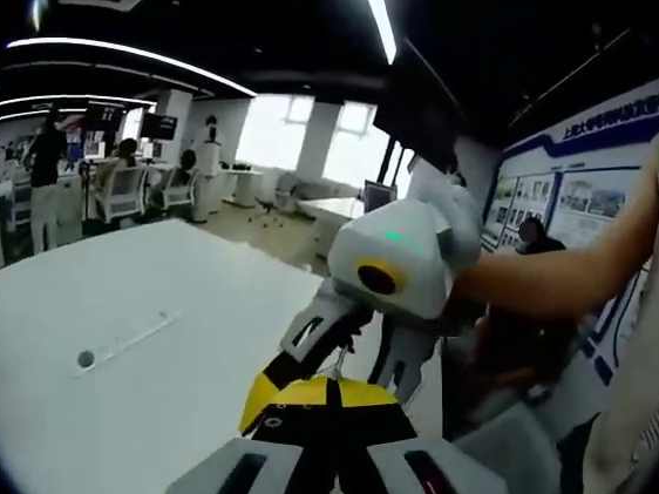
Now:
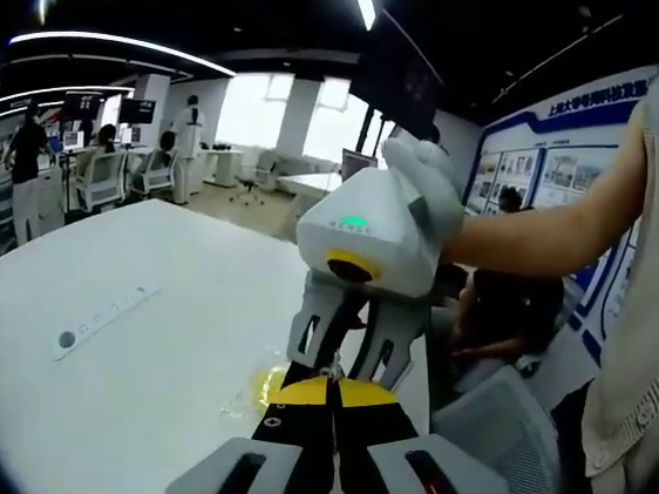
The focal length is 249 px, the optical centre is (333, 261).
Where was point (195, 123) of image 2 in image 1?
[213, 142]
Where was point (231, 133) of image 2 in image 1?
[251, 153]
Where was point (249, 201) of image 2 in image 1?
[268, 222]
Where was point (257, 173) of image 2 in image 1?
[277, 195]
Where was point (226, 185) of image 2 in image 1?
[246, 206]
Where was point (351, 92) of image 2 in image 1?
[373, 122]
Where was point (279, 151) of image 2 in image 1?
[299, 174]
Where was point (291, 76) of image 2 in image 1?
[311, 99]
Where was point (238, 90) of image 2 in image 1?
[259, 111]
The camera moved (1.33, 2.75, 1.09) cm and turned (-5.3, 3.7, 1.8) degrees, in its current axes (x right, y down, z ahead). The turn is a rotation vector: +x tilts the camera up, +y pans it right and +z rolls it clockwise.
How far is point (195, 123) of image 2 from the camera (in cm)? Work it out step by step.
In image 1: (213, 142)
Lens distortion: too large to triangulate
Estimated depth ~ 267.1 cm
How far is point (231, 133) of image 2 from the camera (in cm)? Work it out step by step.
In image 1: (251, 153)
Lens distortion: too large to triangulate
Estimated depth ~ 456.5 cm
